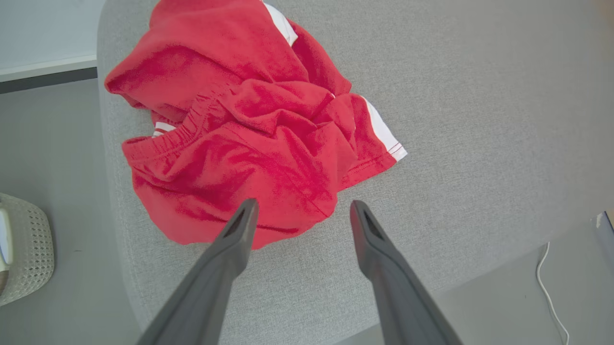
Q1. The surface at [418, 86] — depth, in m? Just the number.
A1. 0.283

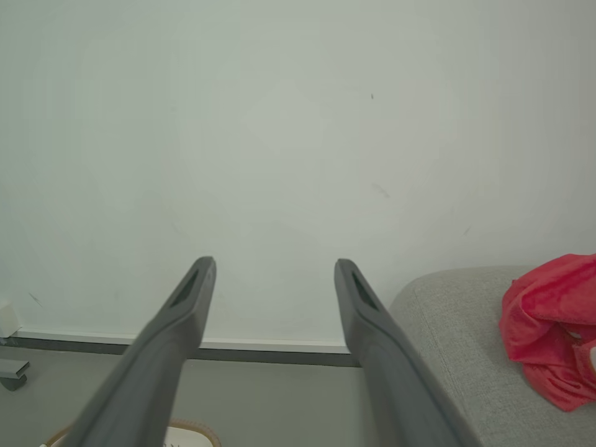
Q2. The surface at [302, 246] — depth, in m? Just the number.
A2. 0.611

